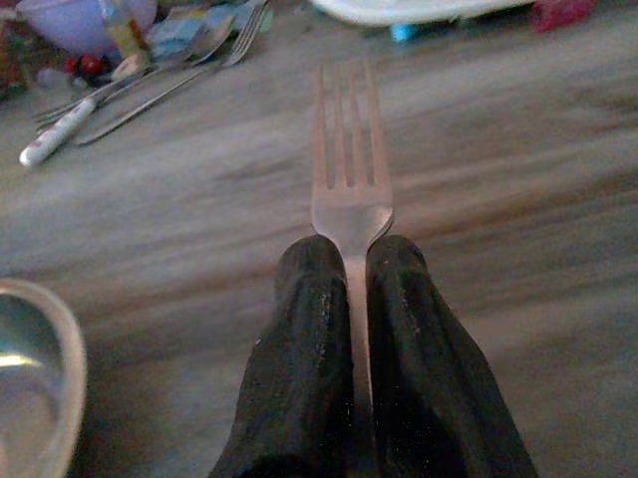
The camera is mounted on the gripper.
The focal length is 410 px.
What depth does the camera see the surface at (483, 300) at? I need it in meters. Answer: around 0.120m
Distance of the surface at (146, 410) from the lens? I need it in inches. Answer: around 4.6in
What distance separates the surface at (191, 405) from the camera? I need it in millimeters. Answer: around 116mm
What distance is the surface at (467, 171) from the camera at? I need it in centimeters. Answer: around 16.5cm
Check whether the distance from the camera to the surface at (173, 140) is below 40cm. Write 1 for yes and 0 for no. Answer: 1
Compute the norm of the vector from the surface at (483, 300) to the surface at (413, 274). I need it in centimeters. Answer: around 5.6cm
